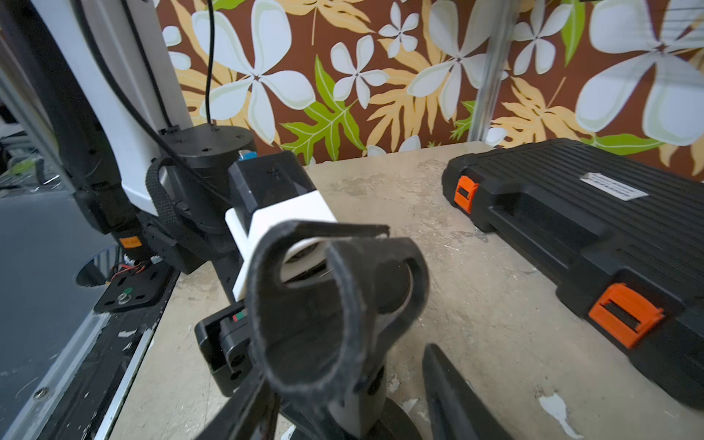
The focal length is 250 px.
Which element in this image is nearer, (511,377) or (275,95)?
(511,377)

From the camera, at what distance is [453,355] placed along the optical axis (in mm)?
249

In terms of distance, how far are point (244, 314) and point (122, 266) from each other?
1.128 feet

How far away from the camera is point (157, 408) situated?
0.746 ft

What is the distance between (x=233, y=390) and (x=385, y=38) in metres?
0.66

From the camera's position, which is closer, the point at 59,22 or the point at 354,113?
the point at 59,22

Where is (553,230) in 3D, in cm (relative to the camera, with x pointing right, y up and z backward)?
(26.1, -1.3, -31.8)

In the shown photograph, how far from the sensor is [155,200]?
0.568 ft

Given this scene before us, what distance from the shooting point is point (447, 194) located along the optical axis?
0.45 meters

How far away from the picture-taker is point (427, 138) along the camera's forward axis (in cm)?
73.6

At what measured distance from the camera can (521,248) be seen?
0.32 meters

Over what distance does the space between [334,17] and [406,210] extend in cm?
41.9

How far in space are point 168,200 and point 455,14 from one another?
704mm

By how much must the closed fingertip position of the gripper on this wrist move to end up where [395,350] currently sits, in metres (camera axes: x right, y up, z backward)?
(0.046, -0.076, -0.161)

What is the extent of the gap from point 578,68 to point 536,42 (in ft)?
0.39

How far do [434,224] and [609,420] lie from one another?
10.58 inches

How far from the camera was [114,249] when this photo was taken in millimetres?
372

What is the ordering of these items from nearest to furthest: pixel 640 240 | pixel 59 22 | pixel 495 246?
1. pixel 59 22
2. pixel 640 240
3. pixel 495 246

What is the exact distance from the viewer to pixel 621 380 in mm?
225

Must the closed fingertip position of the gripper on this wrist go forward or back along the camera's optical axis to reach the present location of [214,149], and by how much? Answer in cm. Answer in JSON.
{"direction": "forward", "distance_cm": 6.9}

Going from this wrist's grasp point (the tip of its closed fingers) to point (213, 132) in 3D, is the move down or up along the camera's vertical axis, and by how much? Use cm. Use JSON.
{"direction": "up", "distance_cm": 11.3}

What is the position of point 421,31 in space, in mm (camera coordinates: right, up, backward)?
(168, 414, -581)

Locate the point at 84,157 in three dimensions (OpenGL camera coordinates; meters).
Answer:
(-0.271, 0.059, -0.251)

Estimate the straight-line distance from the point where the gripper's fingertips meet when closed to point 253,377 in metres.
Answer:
0.04

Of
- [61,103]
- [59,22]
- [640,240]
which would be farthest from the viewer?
[640,240]

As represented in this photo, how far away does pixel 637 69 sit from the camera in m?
0.40

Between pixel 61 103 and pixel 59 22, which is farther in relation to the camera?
pixel 61 103
